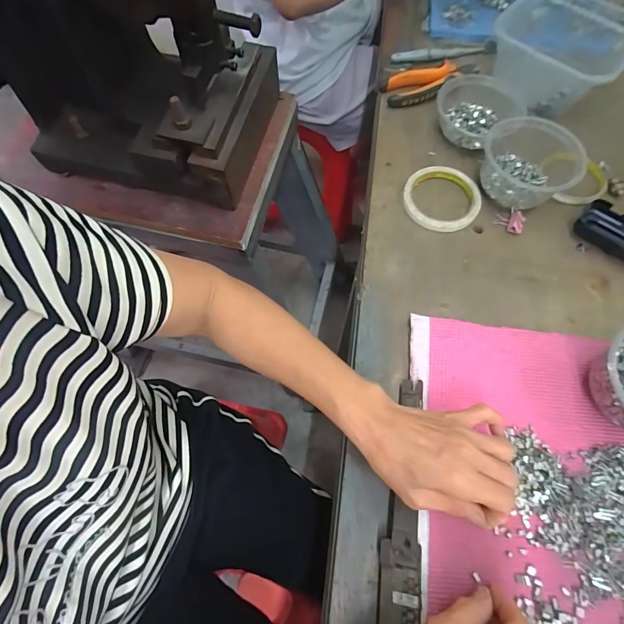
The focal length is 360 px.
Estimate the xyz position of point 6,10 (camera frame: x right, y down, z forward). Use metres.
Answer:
(-0.329, -0.326, 0.388)

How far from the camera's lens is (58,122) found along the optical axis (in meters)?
0.479

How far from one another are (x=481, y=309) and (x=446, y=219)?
0.412 ft

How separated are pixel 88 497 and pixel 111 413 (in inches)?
2.14

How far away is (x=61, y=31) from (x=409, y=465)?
56.8cm

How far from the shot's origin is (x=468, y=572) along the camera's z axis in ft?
0.991

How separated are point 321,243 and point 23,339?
824mm

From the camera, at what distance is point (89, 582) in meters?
0.253

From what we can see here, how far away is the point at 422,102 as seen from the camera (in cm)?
52.5

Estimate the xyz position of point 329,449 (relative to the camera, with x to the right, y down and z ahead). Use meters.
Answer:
(0.047, 0.375, 0.965)

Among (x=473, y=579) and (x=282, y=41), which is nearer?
(x=473, y=579)

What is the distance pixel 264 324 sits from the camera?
13.24 inches

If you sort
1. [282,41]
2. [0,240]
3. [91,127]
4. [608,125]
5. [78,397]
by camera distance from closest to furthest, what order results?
[0,240] → [78,397] → [91,127] → [608,125] → [282,41]

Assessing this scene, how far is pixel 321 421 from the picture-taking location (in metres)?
1.014

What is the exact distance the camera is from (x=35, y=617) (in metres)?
0.217

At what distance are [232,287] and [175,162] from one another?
20.6 cm

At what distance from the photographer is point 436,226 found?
445 mm

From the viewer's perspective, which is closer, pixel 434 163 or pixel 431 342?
pixel 431 342

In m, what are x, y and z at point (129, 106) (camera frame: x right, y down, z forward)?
(-0.241, -0.272, 0.475)

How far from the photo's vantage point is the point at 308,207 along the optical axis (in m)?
0.831

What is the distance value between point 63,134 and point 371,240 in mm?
441

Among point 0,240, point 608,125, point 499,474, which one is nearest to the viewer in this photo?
point 0,240

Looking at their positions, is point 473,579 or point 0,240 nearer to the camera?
point 0,240
